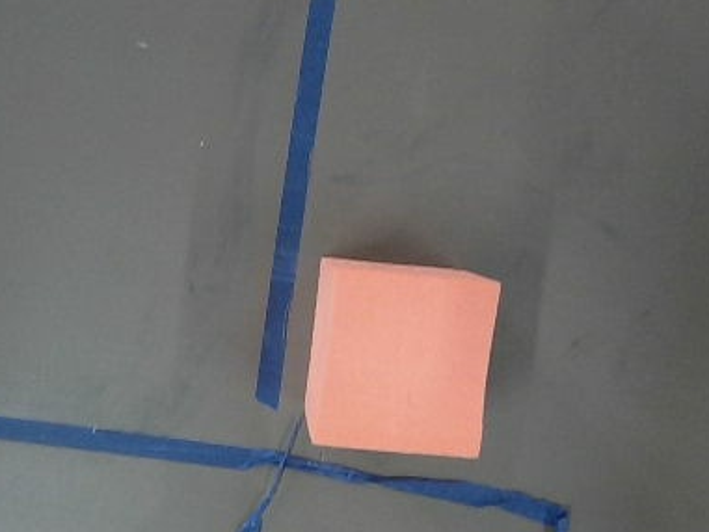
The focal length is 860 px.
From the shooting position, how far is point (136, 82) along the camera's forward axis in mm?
340

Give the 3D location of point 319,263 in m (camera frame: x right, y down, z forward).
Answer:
(-0.015, -0.001, 0.353)

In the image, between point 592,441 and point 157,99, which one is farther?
point 592,441

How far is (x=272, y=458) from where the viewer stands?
0.36 metres

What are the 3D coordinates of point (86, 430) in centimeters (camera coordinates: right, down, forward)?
(-11.2, 6.9, 34.8)

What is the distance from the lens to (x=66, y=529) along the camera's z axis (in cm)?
35.0

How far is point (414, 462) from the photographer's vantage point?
364 millimetres

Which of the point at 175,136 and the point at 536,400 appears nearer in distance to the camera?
the point at 175,136

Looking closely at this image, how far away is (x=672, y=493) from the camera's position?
376mm

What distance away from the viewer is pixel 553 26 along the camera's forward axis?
1.167 feet

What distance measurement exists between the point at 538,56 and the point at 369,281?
12.6 cm

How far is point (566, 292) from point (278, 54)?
153mm

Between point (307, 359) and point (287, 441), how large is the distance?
36 mm

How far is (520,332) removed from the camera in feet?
1.20

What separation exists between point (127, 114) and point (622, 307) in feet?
0.71

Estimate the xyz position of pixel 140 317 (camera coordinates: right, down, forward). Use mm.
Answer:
(-88, 21, 347)

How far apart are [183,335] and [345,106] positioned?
0.11 meters

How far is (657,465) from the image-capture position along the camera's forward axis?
375 millimetres

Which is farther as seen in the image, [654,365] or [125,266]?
[654,365]

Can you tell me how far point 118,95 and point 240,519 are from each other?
183mm

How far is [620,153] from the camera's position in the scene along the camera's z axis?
0.36 m
